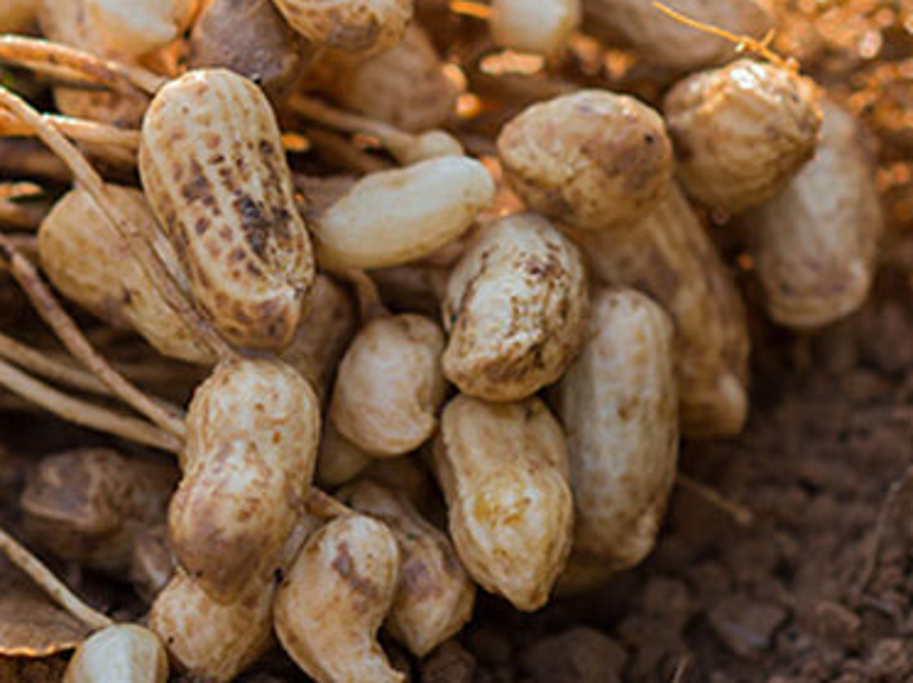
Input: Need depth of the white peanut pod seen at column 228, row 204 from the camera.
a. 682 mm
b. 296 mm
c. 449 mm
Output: b.
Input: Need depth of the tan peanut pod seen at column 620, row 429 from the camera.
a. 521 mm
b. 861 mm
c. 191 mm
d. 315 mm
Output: d.
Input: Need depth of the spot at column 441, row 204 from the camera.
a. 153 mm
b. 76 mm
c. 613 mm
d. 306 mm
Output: d.
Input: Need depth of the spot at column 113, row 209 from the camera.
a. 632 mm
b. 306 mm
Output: b.
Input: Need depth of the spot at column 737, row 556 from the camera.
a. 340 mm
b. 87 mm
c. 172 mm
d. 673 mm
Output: a.
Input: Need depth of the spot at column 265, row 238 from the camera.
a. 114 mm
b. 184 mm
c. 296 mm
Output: c.
